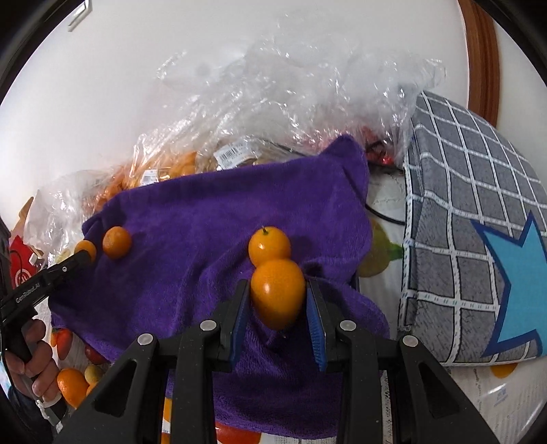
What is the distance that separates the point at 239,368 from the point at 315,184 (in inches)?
6.57

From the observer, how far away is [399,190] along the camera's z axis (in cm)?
20.3

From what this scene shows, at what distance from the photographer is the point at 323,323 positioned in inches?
3.06

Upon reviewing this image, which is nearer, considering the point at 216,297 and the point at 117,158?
the point at 216,297

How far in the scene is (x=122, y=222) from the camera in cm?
25.6

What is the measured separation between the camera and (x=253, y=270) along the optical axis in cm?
16.0

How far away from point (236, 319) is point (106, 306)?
18.9cm

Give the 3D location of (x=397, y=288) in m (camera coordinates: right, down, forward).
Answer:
(0.089, 0.042, 0.134)

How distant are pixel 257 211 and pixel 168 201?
0.132 m

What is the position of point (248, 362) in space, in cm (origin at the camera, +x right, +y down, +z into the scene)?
(-1.8, 8.0, 11.1)

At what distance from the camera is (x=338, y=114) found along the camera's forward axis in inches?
7.76

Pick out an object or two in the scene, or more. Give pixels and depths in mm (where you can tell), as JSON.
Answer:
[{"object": "blue star", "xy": [521, 285]}, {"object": "oval orange fruit", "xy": [278, 293], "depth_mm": 101}, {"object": "resting orange", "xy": [269, 245], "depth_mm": 143}, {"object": "towel", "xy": [191, 239], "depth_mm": 202}]

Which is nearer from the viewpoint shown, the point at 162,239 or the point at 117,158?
the point at 162,239

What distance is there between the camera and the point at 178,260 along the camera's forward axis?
186 mm

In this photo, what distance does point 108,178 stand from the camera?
12.28 inches

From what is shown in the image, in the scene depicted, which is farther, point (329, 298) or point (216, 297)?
point (216, 297)

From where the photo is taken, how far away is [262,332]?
125 mm

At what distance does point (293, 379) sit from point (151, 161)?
37.3 cm
